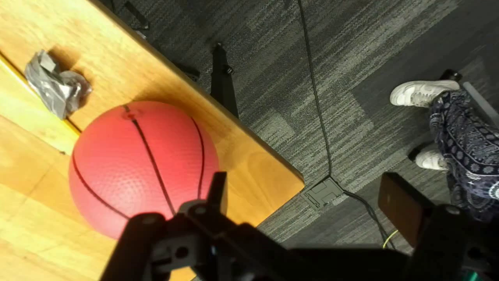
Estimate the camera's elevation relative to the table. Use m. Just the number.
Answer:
0.278
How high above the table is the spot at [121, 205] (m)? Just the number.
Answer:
0.100
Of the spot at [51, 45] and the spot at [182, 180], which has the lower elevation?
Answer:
spot at [51, 45]
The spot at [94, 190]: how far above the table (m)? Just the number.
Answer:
0.092
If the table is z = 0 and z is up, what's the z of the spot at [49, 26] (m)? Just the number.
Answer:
0.000
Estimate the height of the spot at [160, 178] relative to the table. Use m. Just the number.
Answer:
0.089
